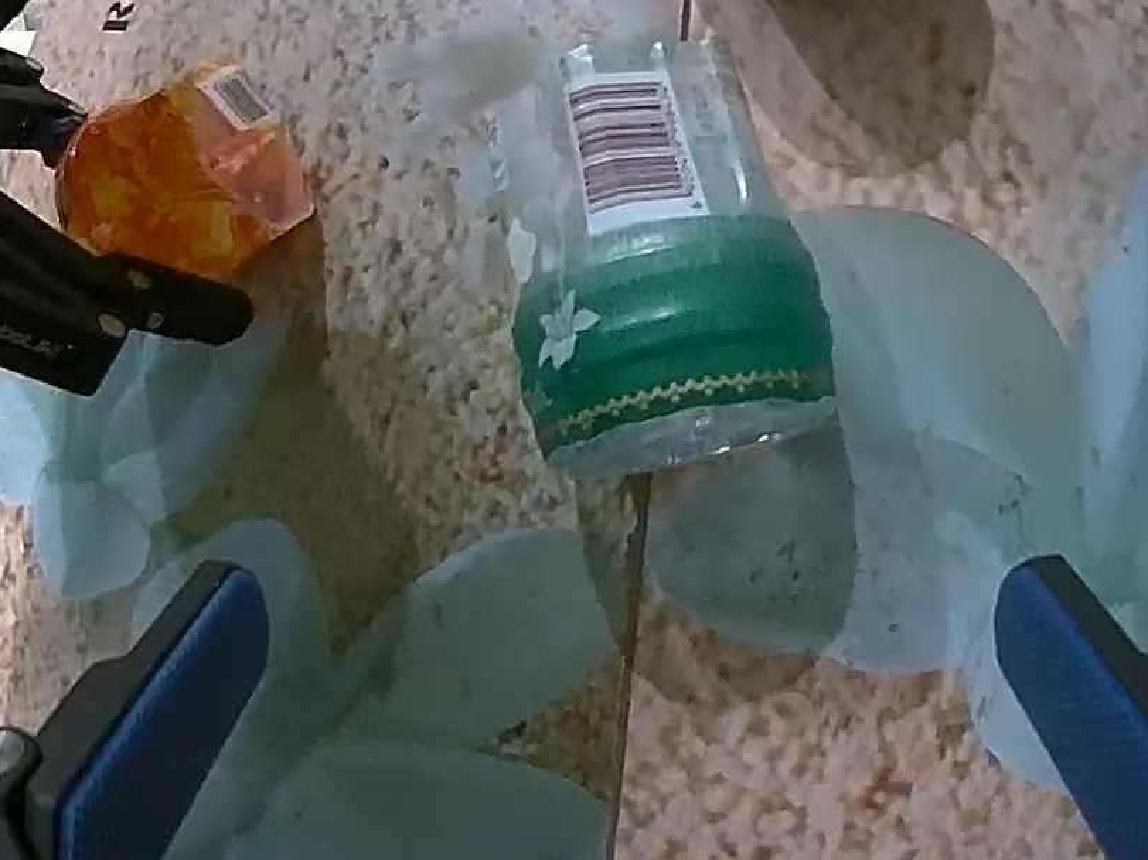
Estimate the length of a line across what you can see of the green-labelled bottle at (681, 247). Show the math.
Real span ≈ 5.3 cm
Opposite edges: (522, 275), (794, 228)
Apparent span = sqrt((794 - 522)^2 + (275 - 228)^2) = 276 px
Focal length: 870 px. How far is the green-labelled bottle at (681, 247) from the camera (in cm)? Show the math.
Distance from the camera = focal length * real span / apparent span = 870 * 5.3 / 276 = 16.7 cm
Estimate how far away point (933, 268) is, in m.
0.20
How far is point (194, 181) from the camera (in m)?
0.20
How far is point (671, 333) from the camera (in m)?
0.15
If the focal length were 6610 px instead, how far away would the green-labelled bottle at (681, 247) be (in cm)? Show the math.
Distance from the camera = focal length * real span / apparent span = 6610 * 5.3 / 276 = 126.9 cm
